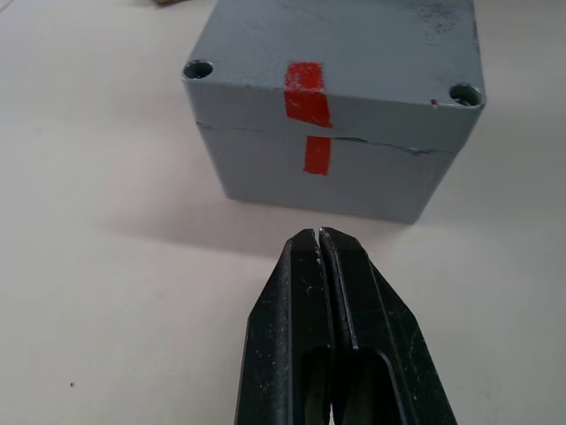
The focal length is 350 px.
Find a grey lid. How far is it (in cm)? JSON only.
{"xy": [355, 54], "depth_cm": 9.3}
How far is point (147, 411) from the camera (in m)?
0.102
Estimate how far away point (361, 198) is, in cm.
12.1
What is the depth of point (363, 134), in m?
0.095
